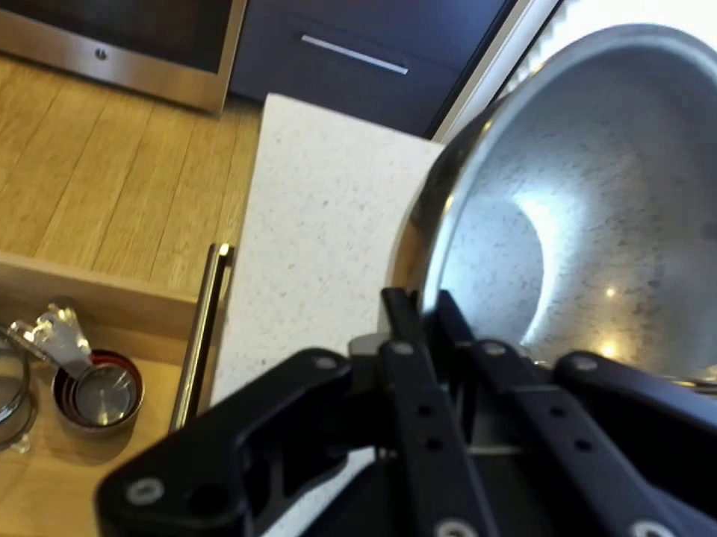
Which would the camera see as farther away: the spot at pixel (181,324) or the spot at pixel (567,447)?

spot at pixel (181,324)

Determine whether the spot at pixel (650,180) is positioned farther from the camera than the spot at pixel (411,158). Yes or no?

no

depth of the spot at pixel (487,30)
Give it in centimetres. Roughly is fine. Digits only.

162

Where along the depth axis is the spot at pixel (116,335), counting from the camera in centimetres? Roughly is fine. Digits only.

60

